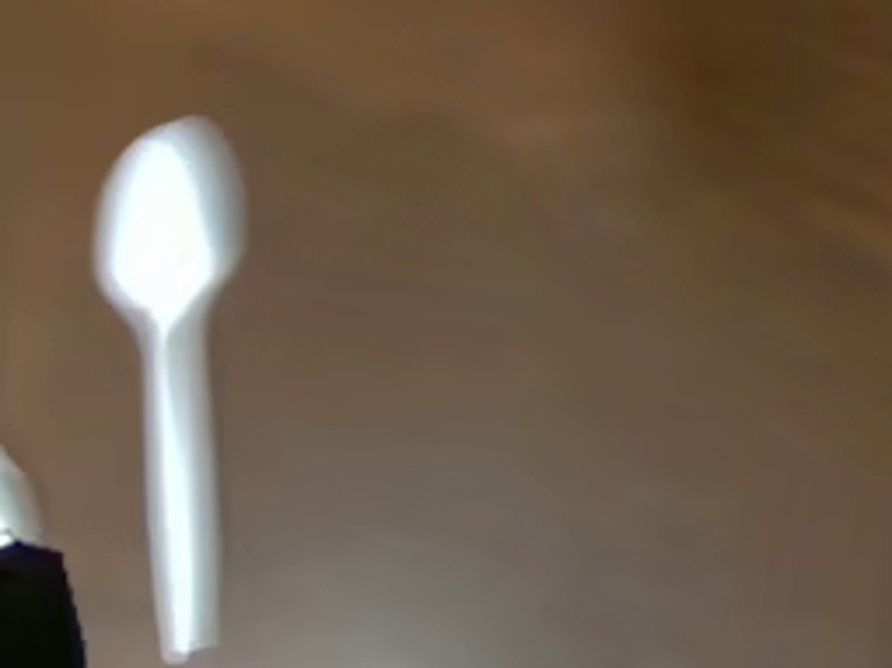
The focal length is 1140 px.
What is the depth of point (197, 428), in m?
0.36
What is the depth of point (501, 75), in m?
0.38
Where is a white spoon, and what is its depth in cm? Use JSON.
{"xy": [166, 253], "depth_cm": 37.4}
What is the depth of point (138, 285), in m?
0.37
